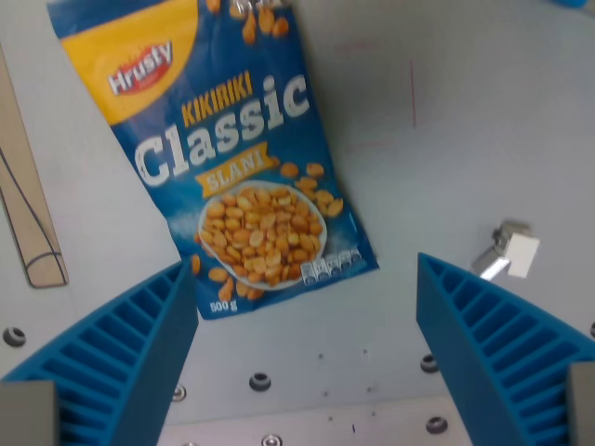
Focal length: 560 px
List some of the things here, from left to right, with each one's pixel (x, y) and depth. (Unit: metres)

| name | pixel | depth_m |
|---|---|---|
| wooden strip | [25, 206] | 0.412 |
| blue peanut bag | [211, 103] | 0.349 |
| metal white connector | [514, 248] | 0.398 |

